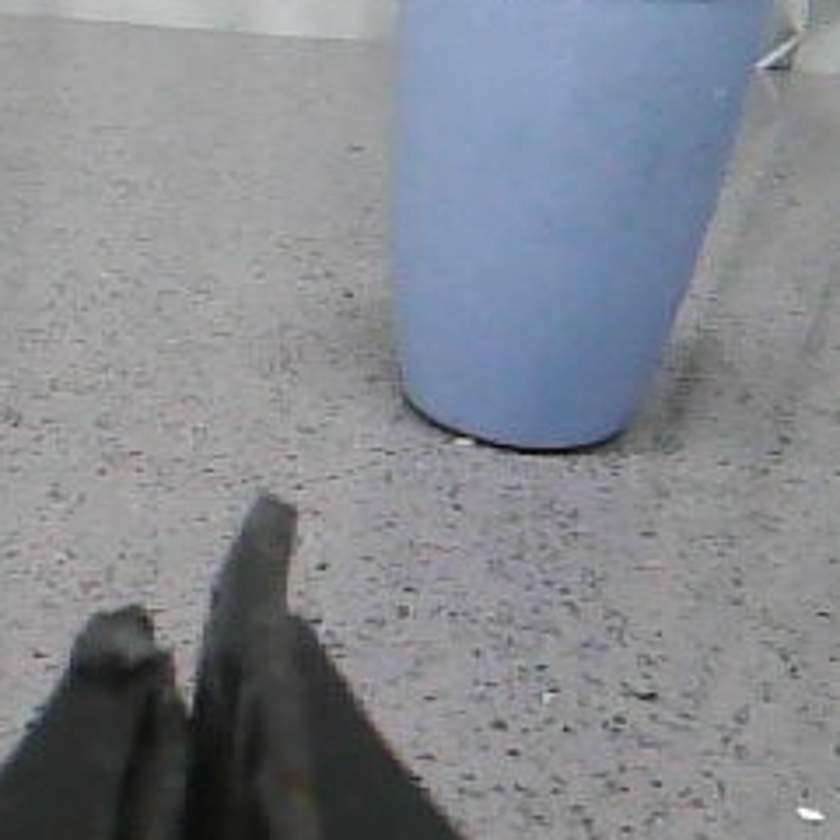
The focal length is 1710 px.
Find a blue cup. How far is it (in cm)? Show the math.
Pixel: (575, 64)
Edges: (392, 177), (716, 199)
Span in pixels = √((716 - 392)² + (199 - 177)²) = 325 px
Actual span ≈ 6.9 cm
Distance = focal length · actual span / span in pixels = 1710 · 6.9 / 325 = 36.3 cm
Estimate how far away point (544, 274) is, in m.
0.362
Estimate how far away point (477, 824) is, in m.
0.259
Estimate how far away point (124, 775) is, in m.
0.095
